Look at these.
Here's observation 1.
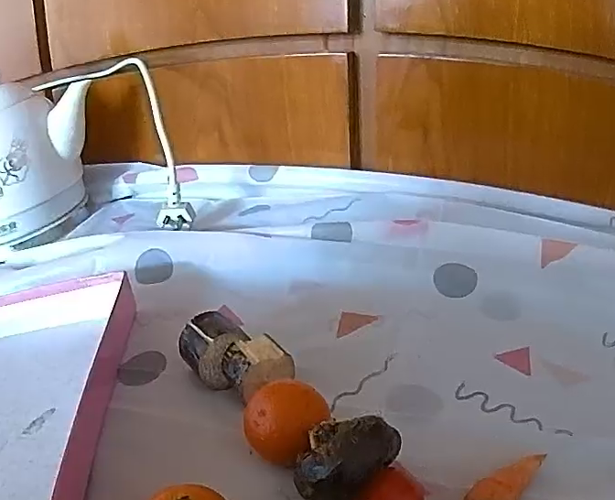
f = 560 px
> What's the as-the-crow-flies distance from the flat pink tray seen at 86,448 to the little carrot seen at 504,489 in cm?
19.7
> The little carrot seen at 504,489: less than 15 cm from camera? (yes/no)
no
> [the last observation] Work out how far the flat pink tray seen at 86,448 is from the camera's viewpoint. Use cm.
24.7
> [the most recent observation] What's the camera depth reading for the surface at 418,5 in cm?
47.3
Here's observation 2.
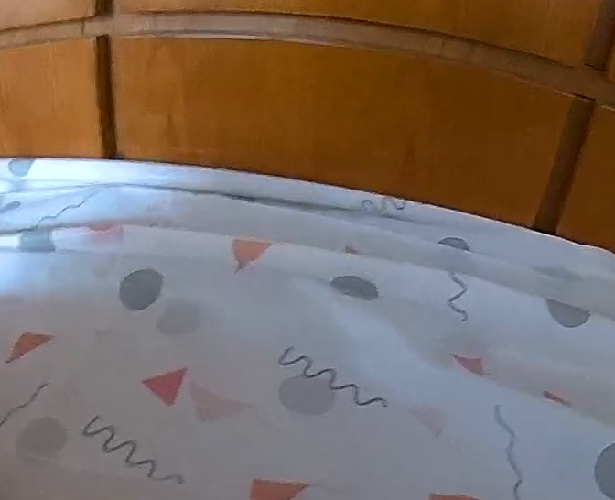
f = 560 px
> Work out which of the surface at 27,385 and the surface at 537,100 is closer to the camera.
surface at 27,385
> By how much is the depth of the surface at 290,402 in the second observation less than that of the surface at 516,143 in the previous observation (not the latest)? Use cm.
19.2
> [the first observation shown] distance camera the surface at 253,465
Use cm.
25.0
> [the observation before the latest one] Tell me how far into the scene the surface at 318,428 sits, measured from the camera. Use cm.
22.6
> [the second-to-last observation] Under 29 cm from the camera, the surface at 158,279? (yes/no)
no
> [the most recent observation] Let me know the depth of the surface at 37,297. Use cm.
36.9
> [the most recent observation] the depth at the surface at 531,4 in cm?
37.1
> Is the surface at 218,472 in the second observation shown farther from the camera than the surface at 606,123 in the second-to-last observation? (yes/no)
no
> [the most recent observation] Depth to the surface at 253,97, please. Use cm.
46.0
